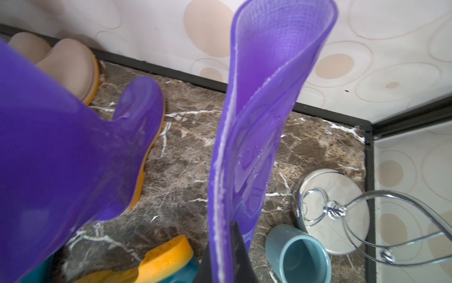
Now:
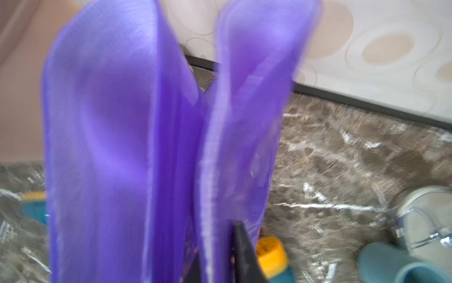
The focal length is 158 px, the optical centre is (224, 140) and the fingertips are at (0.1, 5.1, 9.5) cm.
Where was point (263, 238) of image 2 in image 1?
[174, 238]
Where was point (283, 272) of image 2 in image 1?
[184, 268]
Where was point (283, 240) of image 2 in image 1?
[197, 237]
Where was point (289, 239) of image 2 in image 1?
[204, 234]
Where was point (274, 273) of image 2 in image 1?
[173, 271]
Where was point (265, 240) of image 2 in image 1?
[173, 240]
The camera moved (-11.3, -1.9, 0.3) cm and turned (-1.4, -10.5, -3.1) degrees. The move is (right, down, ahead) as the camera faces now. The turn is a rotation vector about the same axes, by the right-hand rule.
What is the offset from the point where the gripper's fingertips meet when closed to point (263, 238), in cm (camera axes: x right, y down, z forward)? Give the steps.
Same point in image 1: (174, 238)
Lens distortion: small
Without the rotation = (174, 238) rotated by (1.4, 10.5, 3.1) degrees = (200, 227)
Disparity in x = 200 - 263 = -63 px
Pixels from centre = 200 - 224 = -24 px
Depth = (focal length · move right - pixels from centre · move ahead) / disparity = (158 · (-11.3) - (-24) · 0.3) / (-63) = (-1785.4 - (-7.2)) / (-63) = -1778.2 / (-63) = 28.2 cm
Right of the camera ≈ 6.9 cm
Down from the camera ≈ 16.3 cm
From the fingertips = (right, down, depth) - fingertips = (6.9, 16.3, 28.2) - (0.1, 5.1, 9.5) = (6.8, 11.2, 18.7) cm
Between the fingers? no
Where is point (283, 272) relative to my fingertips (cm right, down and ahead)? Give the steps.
Same point in image 1: (184, 268)
Lens distortion: small
Without the rotation = (184, 268) rotated by (1.4, 10.5, 3.1) degrees = (208, 256)
Disparity in x = 208 - 283 = -75 px
Pixels from centre = 208 - 224 = -16 px
Depth = (focal length · move right - pixels from centre · move ahead) / disparity = (158 · (-11.3) - (-16) · 0.3) / (-75) = (-1785.4 - (-4.8)) / (-75) = -1780.6 / (-75) = 23.7 cm
Right of the camera ≈ 8.7 cm
Down from the camera ≈ 18.5 cm
From the fingertips = (right, down, depth) - fingertips = (8.7, 18.5, 23.7) - (0.1, 5.1, 9.5) = (8.6, 13.4, 14.2) cm
Between the fingers? no
